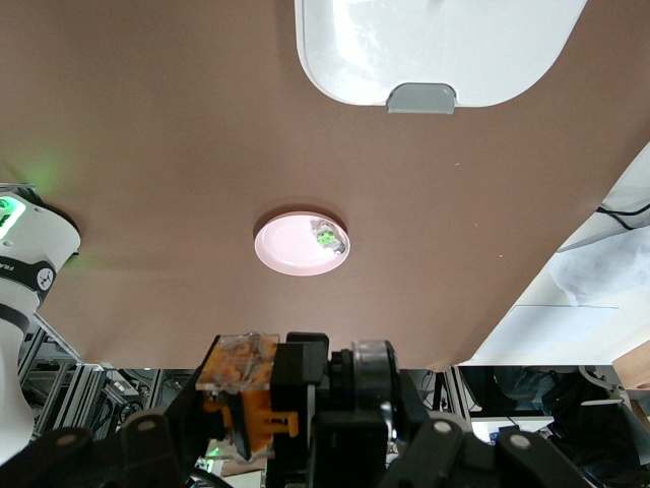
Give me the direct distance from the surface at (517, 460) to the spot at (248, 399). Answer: 7.6 cm
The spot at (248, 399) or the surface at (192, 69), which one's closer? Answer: the spot at (248, 399)
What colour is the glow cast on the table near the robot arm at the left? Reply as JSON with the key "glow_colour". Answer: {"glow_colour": "green"}
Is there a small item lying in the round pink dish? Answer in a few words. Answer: Yes, there is.
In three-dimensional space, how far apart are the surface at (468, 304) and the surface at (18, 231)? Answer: 94.1 cm
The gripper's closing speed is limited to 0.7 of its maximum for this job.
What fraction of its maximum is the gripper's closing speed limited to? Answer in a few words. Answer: 0.7 of its maximum
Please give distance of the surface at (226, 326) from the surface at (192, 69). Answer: 70.0 cm
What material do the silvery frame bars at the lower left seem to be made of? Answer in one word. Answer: Metal
